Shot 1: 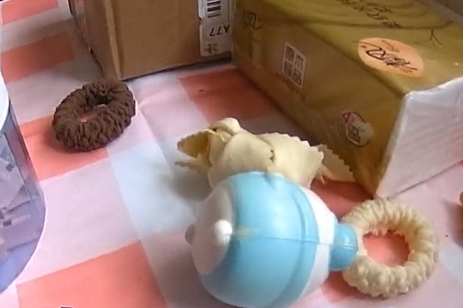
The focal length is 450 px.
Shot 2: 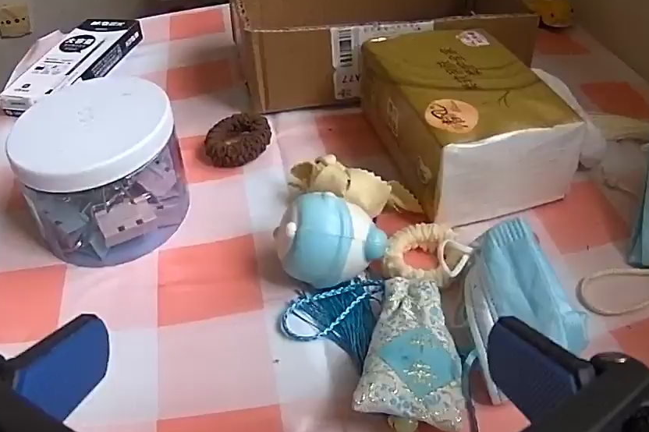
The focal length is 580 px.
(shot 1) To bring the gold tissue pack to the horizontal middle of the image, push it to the left.
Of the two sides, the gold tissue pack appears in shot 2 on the right.
